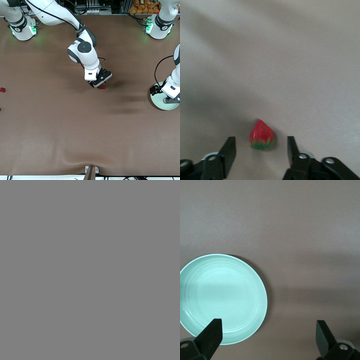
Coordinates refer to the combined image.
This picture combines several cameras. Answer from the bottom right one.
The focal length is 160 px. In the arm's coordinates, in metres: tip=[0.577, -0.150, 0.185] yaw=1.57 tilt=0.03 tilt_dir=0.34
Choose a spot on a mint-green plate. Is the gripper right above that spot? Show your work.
Mint-green plate: pixel (195, 291)
Going straight down, the gripper lands at: (274, 286)
Offset right in the image ≈ -0.173 m
Offset up in the image ≈ -0.007 m
Image right, in the arm's axes = (cos(yaw), sin(yaw)) = (cos(1.57), sin(1.57)) = (0.001, 1.000)
Image up, in the arm's axes = (-sin(yaw), cos(yaw)) = (-1.000, 0.001)
Move = offset right × image right + offset up × image up = -0.173 × (0.001, 1.000) + (-0.007) × (-1.000, 0.001) = (0.007, -0.173) m
Goal = tip + move = (0.577, -0.150) + (0.007, -0.173) = (0.584, -0.323) m
Distance to move = √(0.007² + (-0.173)²) = 0.173 m
Lined up (within 0.02 m)? 0.173 ≥ 0.02, so no
